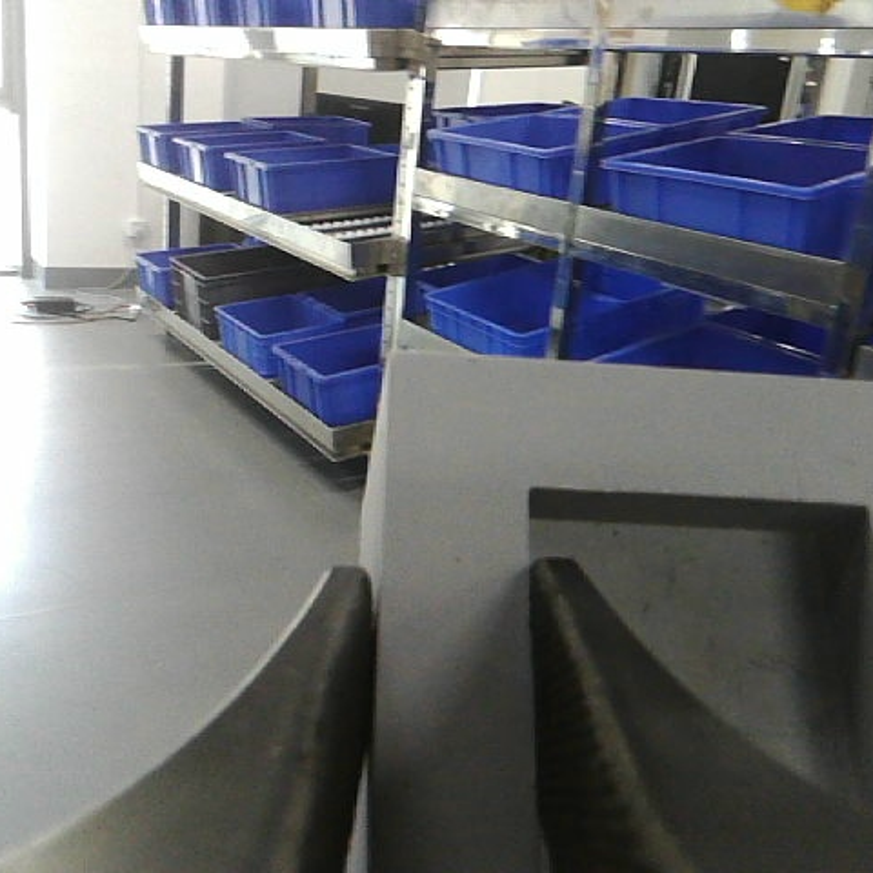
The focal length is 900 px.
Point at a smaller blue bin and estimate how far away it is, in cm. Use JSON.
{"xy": [250, 331], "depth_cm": 296.2}
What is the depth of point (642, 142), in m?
1.947
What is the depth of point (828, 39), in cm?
140.7
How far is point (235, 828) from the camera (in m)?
0.063
